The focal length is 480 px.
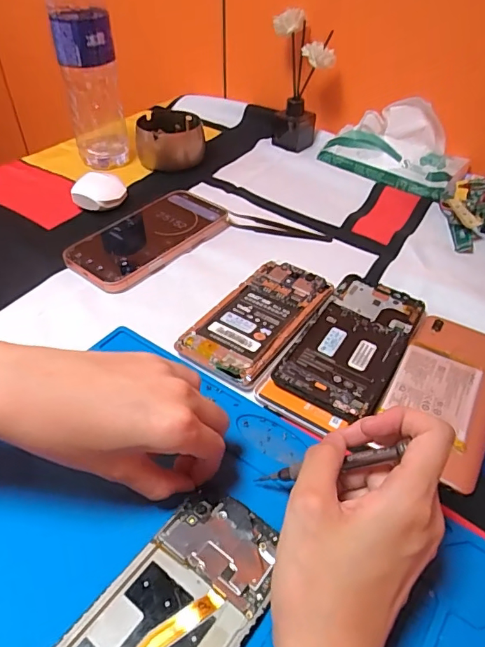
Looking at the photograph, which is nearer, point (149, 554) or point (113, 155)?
point (149, 554)

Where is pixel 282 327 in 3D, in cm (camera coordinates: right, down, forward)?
(3.2, 0.3, 38.6)

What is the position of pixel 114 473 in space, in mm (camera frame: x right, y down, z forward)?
(-67, 78, 248)

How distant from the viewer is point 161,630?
237 millimetres

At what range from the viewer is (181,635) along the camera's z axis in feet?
0.772

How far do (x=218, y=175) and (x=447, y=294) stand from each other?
32.4 cm

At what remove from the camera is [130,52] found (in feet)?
2.416

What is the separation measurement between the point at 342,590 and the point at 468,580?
10.5 centimetres

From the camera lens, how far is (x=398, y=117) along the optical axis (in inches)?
22.54

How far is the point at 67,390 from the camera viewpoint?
0.231 m

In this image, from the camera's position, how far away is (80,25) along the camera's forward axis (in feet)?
1.665

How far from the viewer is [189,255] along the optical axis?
0.479 meters

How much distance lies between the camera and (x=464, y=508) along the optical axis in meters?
0.289

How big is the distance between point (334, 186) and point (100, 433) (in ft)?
1.492

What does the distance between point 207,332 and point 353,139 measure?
37.6 cm

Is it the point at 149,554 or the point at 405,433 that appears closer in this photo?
the point at 405,433

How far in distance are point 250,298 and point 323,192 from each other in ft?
0.770

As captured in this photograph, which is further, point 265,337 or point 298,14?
point 298,14

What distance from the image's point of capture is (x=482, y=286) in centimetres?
44.8

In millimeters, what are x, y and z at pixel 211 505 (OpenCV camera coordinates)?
(-18, 107, 280)

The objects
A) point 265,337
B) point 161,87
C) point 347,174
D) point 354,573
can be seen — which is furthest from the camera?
point 161,87

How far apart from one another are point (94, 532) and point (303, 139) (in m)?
0.568

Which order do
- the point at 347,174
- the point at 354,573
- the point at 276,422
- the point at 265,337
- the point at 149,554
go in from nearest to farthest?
the point at 354,573 < the point at 149,554 < the point at 276,422 < the point at 265,337 < the point at 347,174
